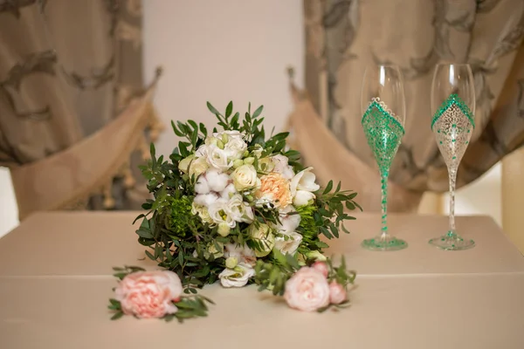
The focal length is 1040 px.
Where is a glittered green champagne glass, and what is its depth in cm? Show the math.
Pixel: (452, 133)
Opposite edges: (452, 65), (452, 249)
Span in the image = 249 − 65 = 184 px
Physical span ≈ 24.8 cm
Distance from the camera = focal length × physical span / span in the image = 1040 × 24.8 / 184 = 140.2 cm
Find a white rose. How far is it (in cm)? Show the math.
Pixel: (307, 290)
Opposite edges: (284, 293), (328, 287)
Span in the image = √((328 − 284)² + (293 − 287)²) = 44 px
Physical span ≈ 5.1 cm
Distance from the camera = focal length × physical span / span in the image = 1040 × 5.1 / 44 = 120.5 cm
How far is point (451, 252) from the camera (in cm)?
140.5
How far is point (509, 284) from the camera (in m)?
1.26
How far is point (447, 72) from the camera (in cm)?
139.5
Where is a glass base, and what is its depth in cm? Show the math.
Pixel: (384, 243)
Opposite edges: (361, 243), (407, 243)
Span in the image = 407 − 361 = 46 px
Physical span ≈ 6.4 cm
Distance from the camera = focal length × physical span / span in the image = 1040 × 6.4 / 46 = 144.7 cm
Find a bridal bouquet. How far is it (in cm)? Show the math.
Pixel: (240, 209)
Opposite edges: (142, 169), (354, 276)
Span in the image = √((354 − 142)² + (276 − 169)²) = 237 px
Physical span ≈ 28.9 cm
Distance from the camera = focal length × physical span / span in the image = 1040 × 28.9 / 237 = 126.8 cm
